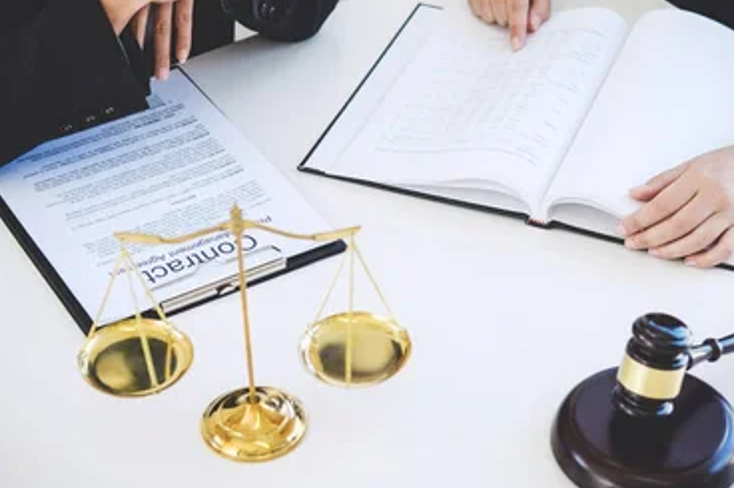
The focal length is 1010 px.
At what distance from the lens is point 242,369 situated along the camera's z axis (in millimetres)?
911

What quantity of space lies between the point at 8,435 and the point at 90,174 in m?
0.35

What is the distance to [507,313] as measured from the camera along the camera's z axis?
3.14 ft

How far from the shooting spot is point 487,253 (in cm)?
102

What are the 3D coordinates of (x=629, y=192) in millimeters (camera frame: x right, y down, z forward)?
(268, -53, 1017)

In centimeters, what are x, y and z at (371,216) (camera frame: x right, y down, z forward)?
(1, -3, 107)

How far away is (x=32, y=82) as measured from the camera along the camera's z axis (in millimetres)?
1069

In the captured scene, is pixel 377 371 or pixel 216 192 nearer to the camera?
pixel 377 371

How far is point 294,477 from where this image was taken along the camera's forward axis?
826mm

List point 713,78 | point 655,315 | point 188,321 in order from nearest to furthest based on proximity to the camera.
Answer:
1. point 655,315
2. point 188,321
3. point 713,78

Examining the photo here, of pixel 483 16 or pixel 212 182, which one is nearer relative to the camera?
pixel 212 182

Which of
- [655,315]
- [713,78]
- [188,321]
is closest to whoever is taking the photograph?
[655,315]

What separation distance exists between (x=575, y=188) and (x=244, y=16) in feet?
1.70

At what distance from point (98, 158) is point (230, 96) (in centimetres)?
19

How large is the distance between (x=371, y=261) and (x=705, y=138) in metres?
0.40

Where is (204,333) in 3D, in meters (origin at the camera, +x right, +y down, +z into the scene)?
(-0.15, 0.08, 0.94)

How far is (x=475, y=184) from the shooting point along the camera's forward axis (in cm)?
106

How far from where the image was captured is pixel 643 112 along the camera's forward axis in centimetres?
111

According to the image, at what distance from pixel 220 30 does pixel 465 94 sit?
57 cm

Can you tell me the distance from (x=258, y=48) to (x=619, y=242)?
58 centimetres

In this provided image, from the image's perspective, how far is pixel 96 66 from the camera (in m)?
1.07

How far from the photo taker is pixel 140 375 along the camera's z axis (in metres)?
0.84

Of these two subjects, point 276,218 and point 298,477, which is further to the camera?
point 276,218
